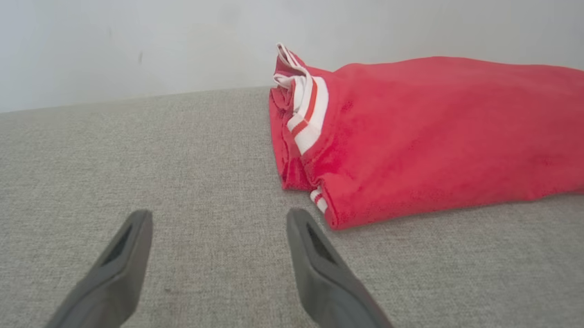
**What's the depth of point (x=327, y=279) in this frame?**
0.081 meters

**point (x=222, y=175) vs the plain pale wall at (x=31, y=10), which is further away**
the plain pale wall at (x=31, y=10)

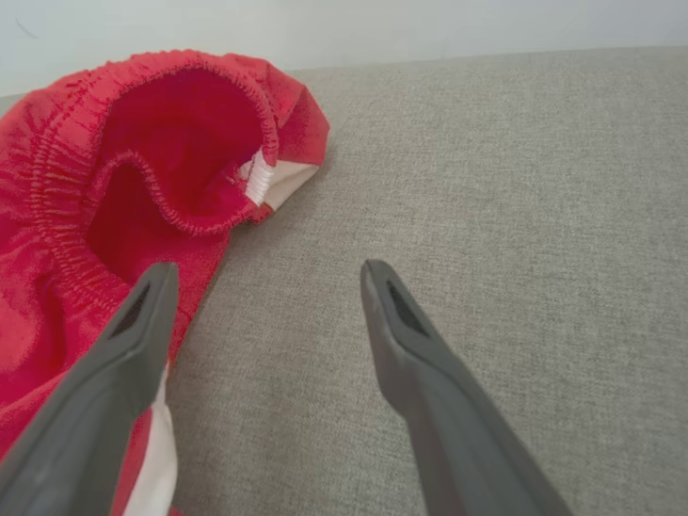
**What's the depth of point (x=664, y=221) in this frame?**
0.177 meters

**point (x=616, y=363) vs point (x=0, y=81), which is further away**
point (x=0, y=81)

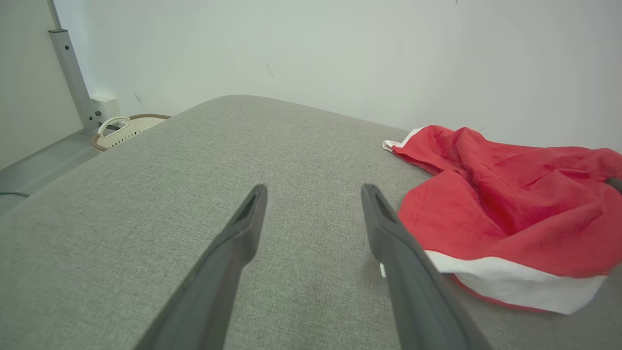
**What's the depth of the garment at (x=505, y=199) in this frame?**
0.220 meters

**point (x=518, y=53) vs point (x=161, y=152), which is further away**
point (x=518, y=53)

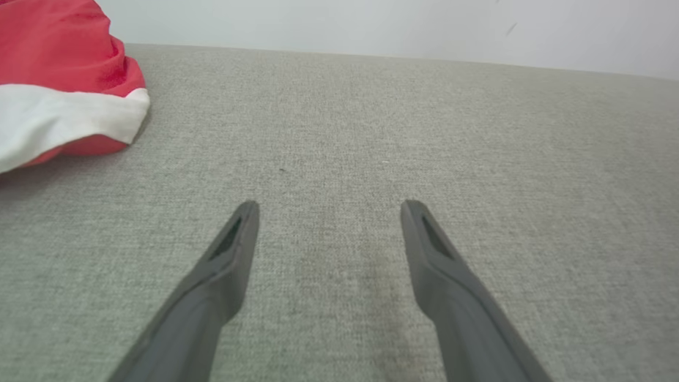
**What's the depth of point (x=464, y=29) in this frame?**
0.462 meters

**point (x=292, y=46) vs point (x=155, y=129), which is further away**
point (x=292, y=46)

